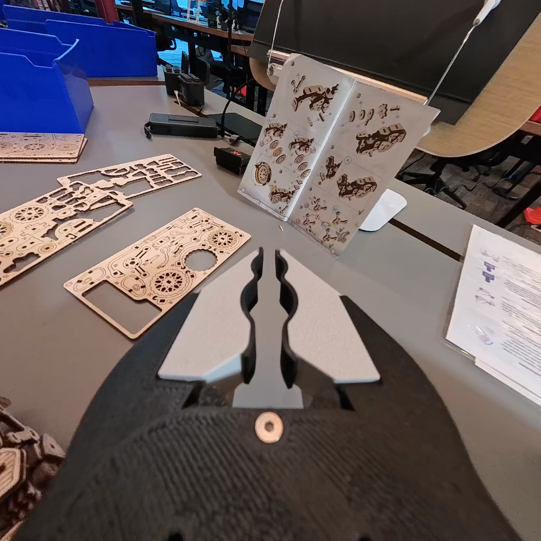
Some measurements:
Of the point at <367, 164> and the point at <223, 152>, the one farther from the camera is the point at <223, 152>.
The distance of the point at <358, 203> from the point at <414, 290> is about 0.118 m.
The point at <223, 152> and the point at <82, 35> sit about 0.570 m from each other.
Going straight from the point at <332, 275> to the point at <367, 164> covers 0.123 m.
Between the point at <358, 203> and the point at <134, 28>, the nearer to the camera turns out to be the point at <358, 203>.
